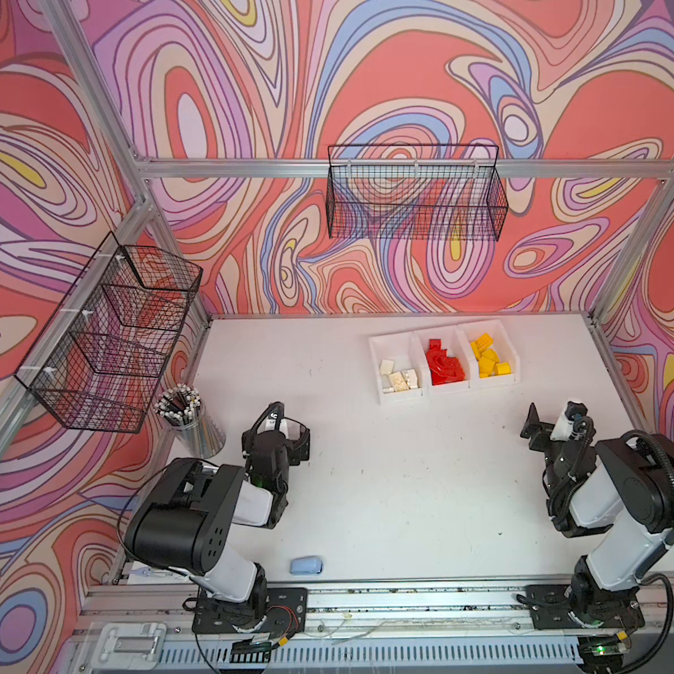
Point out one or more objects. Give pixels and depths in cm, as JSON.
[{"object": "white lego brick held", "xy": [399, 382], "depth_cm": 106.4}, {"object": "blue eraser block", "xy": [298, 565], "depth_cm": 78.3}, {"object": "metal cup of pens", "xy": [181, 407], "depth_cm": 85.4}]
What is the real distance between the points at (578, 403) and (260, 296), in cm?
91.0
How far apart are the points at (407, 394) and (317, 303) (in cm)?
44.1
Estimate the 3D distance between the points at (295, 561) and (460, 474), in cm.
39.0
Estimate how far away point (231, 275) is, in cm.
117.0
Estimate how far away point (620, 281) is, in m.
1.179
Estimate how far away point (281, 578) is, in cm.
79.6
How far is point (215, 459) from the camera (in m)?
0.945
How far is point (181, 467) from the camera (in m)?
0.520
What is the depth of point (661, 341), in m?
1.003
